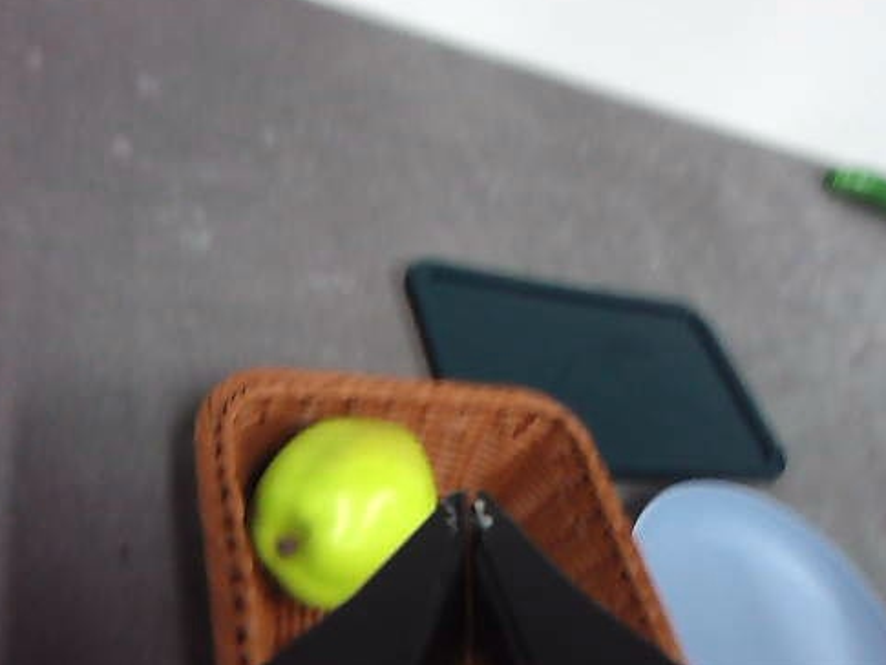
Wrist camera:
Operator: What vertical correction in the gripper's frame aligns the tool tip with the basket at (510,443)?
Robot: Shift 12.1 cm down.
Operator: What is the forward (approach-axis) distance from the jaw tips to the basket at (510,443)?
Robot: It's 26.9 cm.
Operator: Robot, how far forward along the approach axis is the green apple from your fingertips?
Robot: Roughly 15.9 cm ahead of the tips.
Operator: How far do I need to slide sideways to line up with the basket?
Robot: 2.1 cm right.
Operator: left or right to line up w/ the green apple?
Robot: Left, I think.
